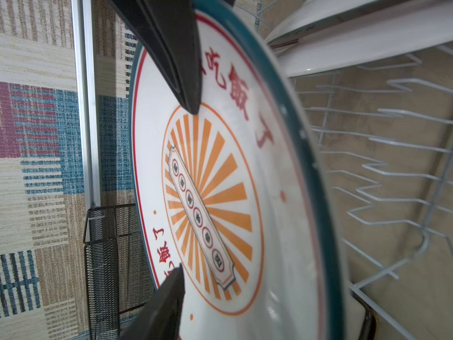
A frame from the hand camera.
How much lateral travel brings the tool tip in line with the plate at pixel column 234, row 205 in cm?
=> 0.2 centimetres right
Work out how far the plate at pixel column 234, row 205 is from the camera's viewpoint. Answer in cm.
=> ~9.3 centimetres
which way in the cam pic up or down so the jaws face the plate at pixel column 234, row 205
=> up
